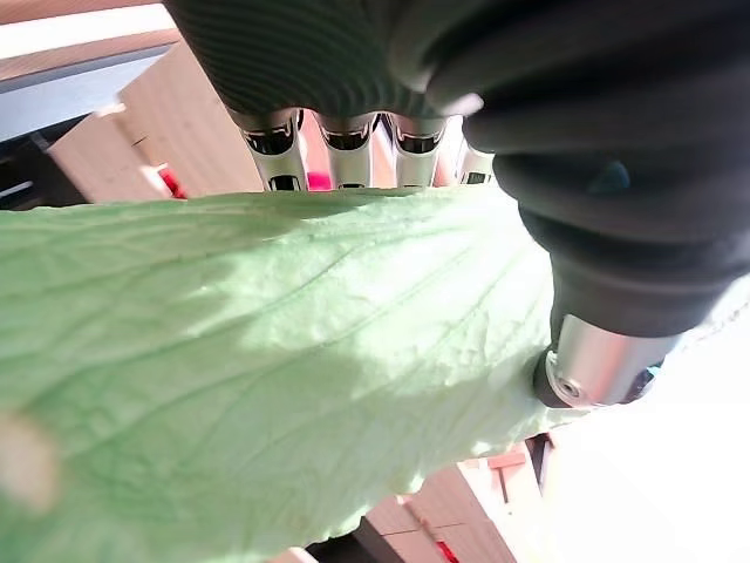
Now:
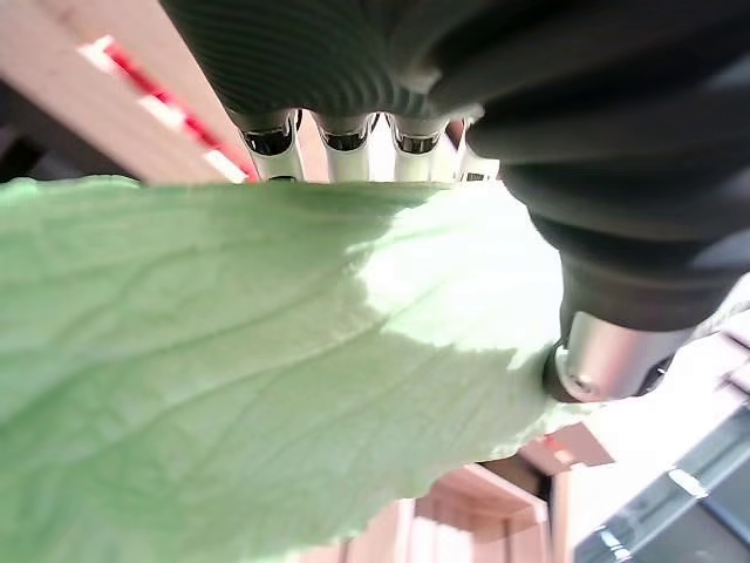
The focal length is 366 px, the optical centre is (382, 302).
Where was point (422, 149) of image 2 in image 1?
on the gripper
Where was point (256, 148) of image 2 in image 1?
on the gripper
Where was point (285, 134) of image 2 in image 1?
on the gripper
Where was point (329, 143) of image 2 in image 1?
on the gripper
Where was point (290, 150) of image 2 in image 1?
on the gripper
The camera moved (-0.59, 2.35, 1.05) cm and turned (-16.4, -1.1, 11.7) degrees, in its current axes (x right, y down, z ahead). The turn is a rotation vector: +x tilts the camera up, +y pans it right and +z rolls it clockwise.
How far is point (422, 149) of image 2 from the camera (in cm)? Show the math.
In image 1: it moves with the camera, so can't triangulate
Depth: about 12.8 cm
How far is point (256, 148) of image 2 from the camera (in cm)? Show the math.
In image 1: it moves with the camera, so can't triangulate
Depth: about 11.2 cm
